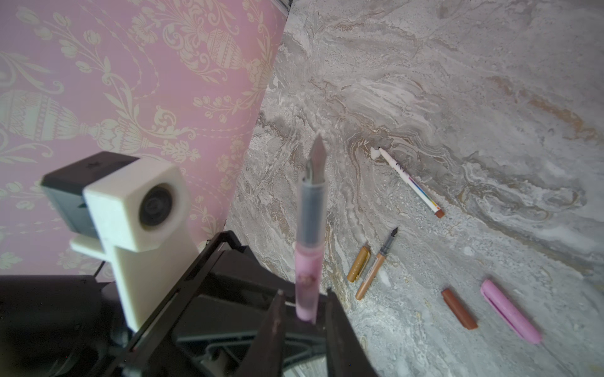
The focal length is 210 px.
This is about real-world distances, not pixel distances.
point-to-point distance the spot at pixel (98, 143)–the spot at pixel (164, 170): 20 in
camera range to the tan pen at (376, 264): 12 in
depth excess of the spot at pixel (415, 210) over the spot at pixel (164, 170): 8 in
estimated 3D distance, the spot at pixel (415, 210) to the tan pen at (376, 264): 4 in
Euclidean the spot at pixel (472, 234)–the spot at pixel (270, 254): 15 in
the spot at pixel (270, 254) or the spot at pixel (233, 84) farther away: The spot at pixel (233, 84)
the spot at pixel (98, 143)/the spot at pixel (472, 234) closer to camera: The spot at pixel (472, 234)
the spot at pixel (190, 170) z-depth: 23 in
